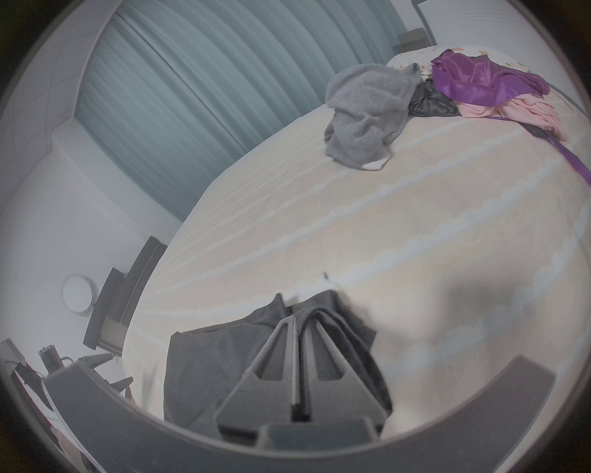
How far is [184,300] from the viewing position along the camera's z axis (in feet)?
0.926

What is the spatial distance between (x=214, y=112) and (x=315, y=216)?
1521 millimetres

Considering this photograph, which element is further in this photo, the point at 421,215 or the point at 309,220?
the point at 309,220

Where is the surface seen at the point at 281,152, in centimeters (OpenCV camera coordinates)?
(-4.6, -28.4, 49.9)

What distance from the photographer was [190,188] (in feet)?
5.526

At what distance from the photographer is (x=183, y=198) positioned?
71.36 inches

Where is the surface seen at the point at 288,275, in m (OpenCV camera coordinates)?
(-0.007, 0.042, 0.169)

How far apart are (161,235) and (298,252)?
98.05 inches

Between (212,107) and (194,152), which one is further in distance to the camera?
(194,152)

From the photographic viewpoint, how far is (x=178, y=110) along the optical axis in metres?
0.989

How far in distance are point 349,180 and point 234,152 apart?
1.502m

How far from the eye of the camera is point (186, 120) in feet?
3.537

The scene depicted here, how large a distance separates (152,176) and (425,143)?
246.6 cm

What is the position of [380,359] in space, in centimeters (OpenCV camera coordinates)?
(5.6, 8.1, 8.1)

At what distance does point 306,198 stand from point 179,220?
101.55 inches

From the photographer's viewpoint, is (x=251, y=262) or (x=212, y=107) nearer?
(x=251, y=262)

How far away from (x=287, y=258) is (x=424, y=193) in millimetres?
166

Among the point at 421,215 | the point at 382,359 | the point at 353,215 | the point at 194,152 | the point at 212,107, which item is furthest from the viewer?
the point at 194,152

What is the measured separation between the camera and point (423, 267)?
9.8 centimetres

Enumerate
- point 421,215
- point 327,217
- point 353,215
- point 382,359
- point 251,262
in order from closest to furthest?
point 382,359, point 421,215, point 353,215, point 327,217, point 251,262

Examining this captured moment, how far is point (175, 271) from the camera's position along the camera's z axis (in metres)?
0.433

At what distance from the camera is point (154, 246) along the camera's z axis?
172.3 centimetres

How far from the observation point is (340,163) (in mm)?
246
